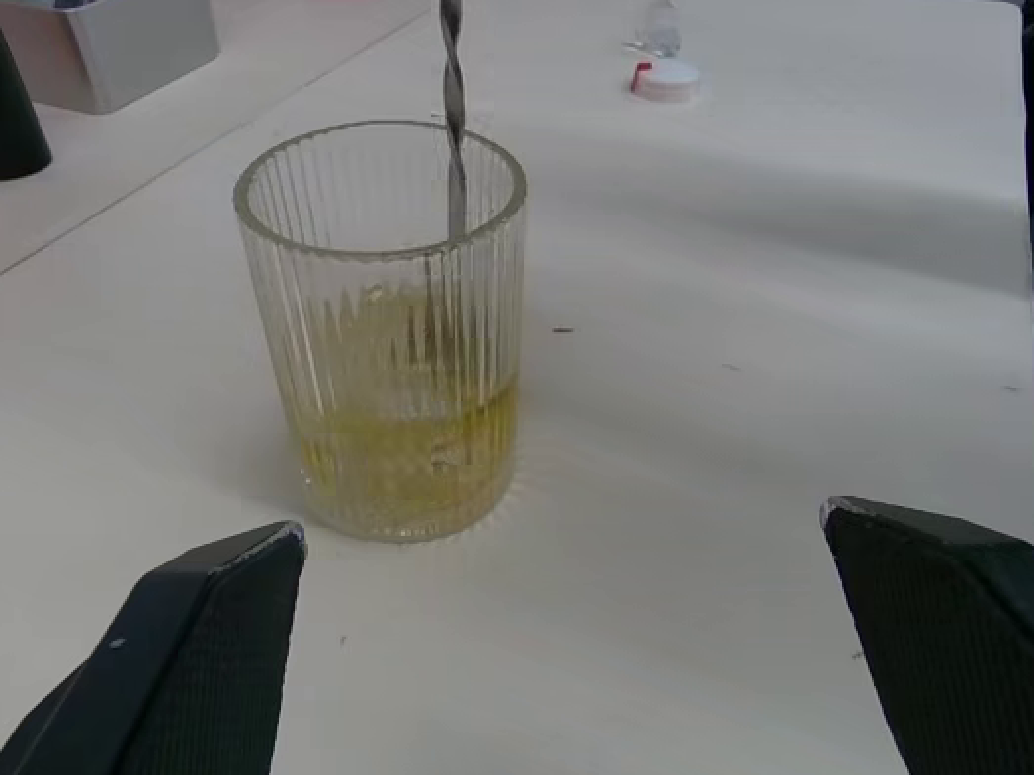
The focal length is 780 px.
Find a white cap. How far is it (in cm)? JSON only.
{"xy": [673, 80], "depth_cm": 43.7}
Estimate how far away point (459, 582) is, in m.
0.216
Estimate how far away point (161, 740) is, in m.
0.062
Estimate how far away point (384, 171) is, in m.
0.213
